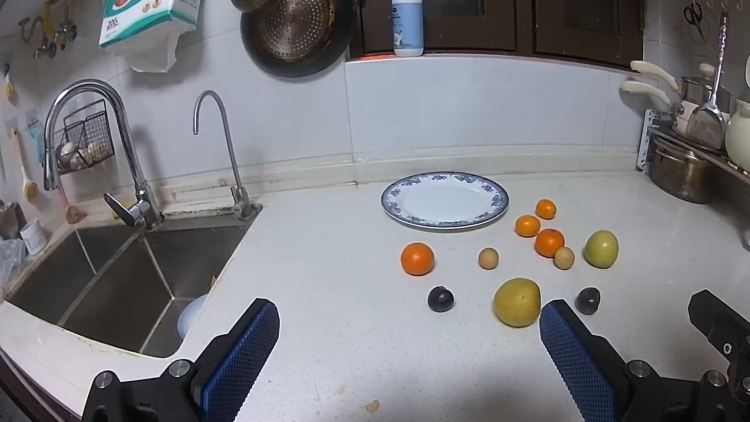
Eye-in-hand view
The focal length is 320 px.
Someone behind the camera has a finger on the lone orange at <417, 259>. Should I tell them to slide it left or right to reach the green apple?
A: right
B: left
A
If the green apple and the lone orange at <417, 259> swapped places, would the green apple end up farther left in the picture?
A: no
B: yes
B
